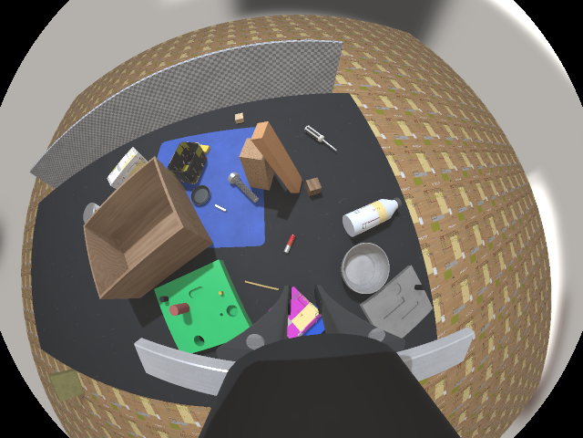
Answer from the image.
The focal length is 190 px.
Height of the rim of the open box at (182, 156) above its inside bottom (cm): 6.5
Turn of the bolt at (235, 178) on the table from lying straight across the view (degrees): 44
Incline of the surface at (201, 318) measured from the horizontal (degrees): 0
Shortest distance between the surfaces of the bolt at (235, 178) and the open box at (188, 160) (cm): 9.8
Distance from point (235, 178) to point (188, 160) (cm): 19.1
